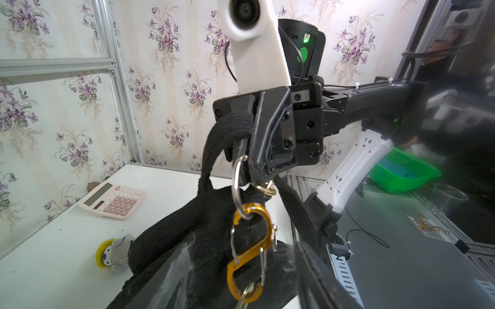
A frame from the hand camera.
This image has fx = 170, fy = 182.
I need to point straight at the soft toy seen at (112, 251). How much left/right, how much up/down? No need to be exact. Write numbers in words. left: twenty-nine centimetres; down: twenty-seven centimetres
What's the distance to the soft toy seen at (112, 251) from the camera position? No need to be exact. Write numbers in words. thirty-nine centimetres
